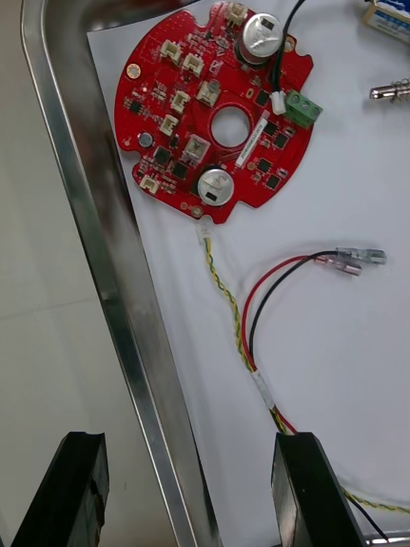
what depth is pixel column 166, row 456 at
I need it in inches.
7.6 inches
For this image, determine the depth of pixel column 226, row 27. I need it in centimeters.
15.7 centimeters
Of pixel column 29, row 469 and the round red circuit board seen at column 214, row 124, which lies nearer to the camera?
the round red circuit board seen at column 214, row 124
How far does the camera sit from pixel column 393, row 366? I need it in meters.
0.199 meters
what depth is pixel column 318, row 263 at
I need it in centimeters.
18.9 centimeters
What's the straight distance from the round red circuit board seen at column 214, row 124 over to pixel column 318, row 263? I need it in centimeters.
8.4 centimeters
